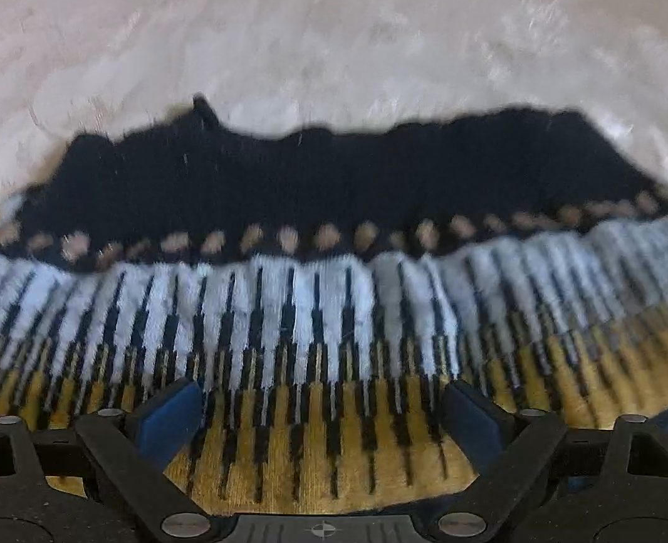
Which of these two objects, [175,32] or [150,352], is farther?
[175,32]

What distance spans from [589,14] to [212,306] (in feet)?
1.30

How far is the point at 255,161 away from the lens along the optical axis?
0.20m

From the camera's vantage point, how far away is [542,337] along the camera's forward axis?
156 millimetres

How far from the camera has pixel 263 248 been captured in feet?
0.59

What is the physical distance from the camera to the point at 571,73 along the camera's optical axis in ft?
0.89

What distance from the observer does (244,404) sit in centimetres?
14.2

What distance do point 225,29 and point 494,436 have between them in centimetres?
29.3

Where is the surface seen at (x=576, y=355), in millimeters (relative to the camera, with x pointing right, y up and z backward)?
(89, -30, -151)

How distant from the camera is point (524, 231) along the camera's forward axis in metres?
0.18

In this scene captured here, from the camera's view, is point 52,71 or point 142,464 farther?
point 52,71

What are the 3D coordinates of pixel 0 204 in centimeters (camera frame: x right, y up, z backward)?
(-16.6, 3.5, -18.7)

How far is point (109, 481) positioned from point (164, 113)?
205 mm

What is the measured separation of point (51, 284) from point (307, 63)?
0.19m

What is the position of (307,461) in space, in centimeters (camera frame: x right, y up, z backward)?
(-0.8, -5.7, -13.3)

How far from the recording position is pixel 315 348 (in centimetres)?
15.4

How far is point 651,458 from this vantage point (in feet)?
0.24

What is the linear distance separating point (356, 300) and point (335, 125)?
0.335 ft

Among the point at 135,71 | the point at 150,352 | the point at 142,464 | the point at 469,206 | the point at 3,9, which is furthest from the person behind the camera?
the point at 3,9

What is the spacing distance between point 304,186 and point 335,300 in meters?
0.06

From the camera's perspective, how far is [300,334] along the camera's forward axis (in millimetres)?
157

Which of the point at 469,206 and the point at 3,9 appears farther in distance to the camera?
the point at 3,9

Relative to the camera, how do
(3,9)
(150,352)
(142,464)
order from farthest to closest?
(3,9) > (150,352) > (142,464)
